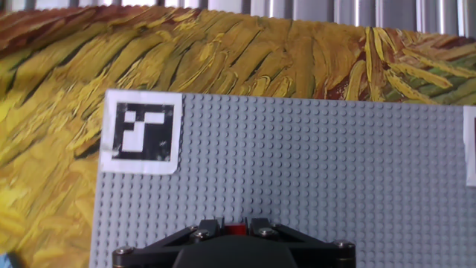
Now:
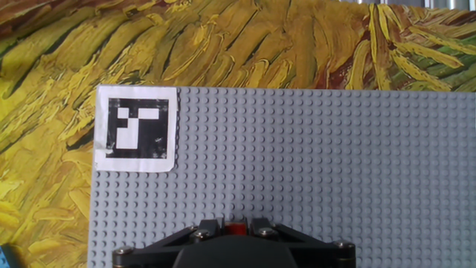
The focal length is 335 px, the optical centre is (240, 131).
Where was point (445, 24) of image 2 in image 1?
[435, 48]
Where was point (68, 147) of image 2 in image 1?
[75, 157]
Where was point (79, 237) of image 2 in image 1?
[83, 246]
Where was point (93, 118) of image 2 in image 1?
[100, 129]
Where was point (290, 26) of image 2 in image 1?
[291, 46]
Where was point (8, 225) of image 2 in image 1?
[14, 233]
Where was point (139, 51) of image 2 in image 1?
[148, 66]
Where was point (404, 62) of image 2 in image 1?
[398, 81]
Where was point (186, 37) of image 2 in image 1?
[192, 54]
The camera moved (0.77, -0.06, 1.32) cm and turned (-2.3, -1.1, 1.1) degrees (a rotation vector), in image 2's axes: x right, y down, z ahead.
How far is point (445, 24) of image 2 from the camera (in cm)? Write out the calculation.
Match in image 1: (435, 48)
Lens distortion: small
With the camera's turn undone = (435, 48) rotated by (2.3, 1.1, -1.1) degrees = (444, 29)
Parallax in y = 29 - 24 = 5 px, too small to triangulate
Estimated depth: about 28.9 cm
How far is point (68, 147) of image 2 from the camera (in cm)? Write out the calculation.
Match in image 1: (75, 157)
Lens distortion: small
With the camera's turn undone = (75, 157) rotated by (2.3, 1.1, -1.1) degrees = (84, 146)
Parallax in x = 84 - 68 = 16 px
Pixels from centre = 84 - 240 = -156 px
Depth = (focal length * move right - pixels from centre * move ahead) / parallax = (335 * 0.77 - (-156) * 1.32) / 16 = (257.95 - (-205.92)) / 16 = 463.87 / 16 = 29.0 cm
